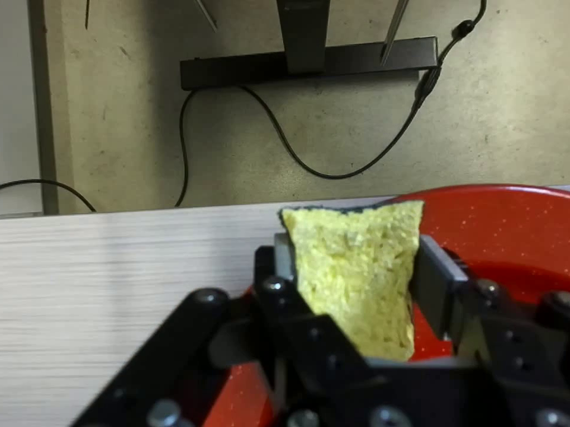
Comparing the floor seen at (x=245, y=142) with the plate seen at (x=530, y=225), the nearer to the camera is the plate.
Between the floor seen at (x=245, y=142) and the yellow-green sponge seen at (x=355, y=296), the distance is 39.2 inches.
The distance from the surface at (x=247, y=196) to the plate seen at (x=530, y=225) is 38.4 inches.
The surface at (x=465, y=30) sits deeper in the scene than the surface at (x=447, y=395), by 37.8 inches.
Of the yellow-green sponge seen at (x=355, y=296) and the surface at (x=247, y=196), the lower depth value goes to the yellow-green sponge seen at (x=355, y=296).
